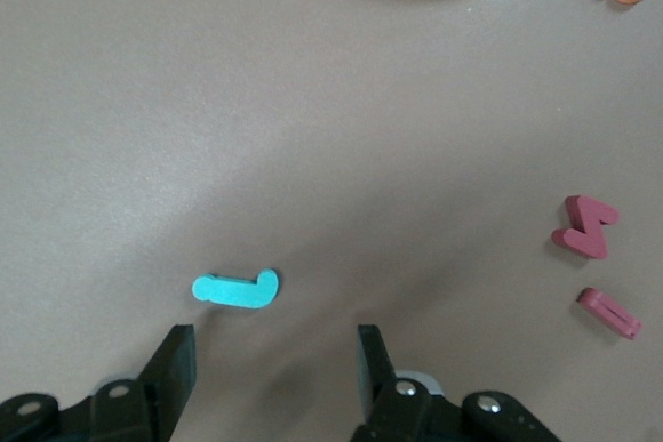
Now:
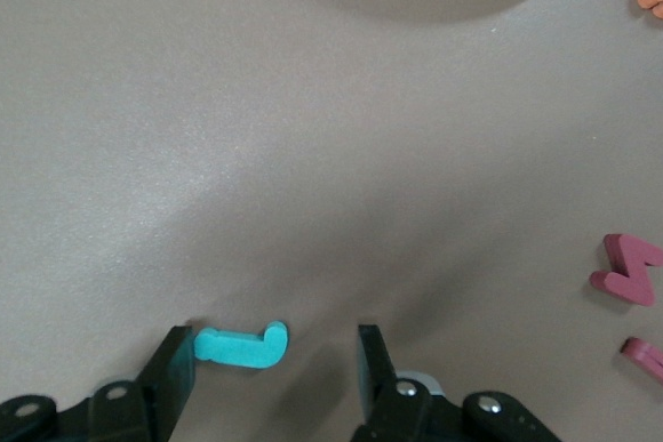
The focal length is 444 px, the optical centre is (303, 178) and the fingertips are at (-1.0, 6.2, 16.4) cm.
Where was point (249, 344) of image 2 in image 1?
[243, 287]
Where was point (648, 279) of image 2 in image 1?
[603, 235]
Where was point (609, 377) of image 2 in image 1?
[568, 325]
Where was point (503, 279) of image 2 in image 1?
[482, 249]
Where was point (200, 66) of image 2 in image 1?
[201, 38]
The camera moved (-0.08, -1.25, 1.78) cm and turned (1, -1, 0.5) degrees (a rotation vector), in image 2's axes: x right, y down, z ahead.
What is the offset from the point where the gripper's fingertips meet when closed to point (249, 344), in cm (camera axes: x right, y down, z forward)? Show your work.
In image 1: (243, 287)
Lens distortion: small
Corrected for the turn = (243, 287) rotated by (-1, 1, -0.5) degrees = (252, 295)
Shift in y = 295 − 344 = -49 px
Pixels from centre = 295 − 178 = 117 px
Depth = (focal length × move down − pixels from centre × move ahead) ÷ shift = (444 × (-1.25) − 117 × 1.78) ÷ (-49) = (-555 − 208.26) ÷ (-49) = -763.26 ÷ (-49) = 15.6 cm
Right of the camera = (x − centre x) × depth ÷ focal length = (249 − 303) × 15.6 ÷ 444 = -1.9 cm
Down from the camera = (y − centre y) × depth ÷ focal length = (344 − 178) × 15.6 ÷ 444 = 5.8 cm
Offset = (right, down, depth) − fingertips = (-1.9, 5.8, 15.6) − (-1.0, 6.2, 16.4) = (-0.9, -0.4, -0.8) cm
Between the fingers? yes
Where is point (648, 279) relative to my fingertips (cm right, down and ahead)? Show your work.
In image 1: (603, 235)
Lens distortion: small
Corrected for the turn = (603, 235) rotated by (-1, 1, -0.5) degrees = (616, 241)
Shift in y = 241 − 279 = -38 px
Pixels from centre = 241 − 178 = 63 px
Depth = (focal length × move down − pixels from centre × move ahead) ÷ shift = (444 × (-1.25) − 63 × 1.78) ÷ (-38) = (-555 − 112.14) ÷ (-38) = -667.14 ÷ (-38) = 17.6 cm
Right of the camera ≈ 13.9 cm
Down from the camera ≈ 4.0 cm
Offset = (right, down, depth) − fingertips = (13.9, 4.0, 17.6) − (-1.0, 6.2, 16.4) = (14.9, -2.2, 1.2) cm
Between the fingers? no
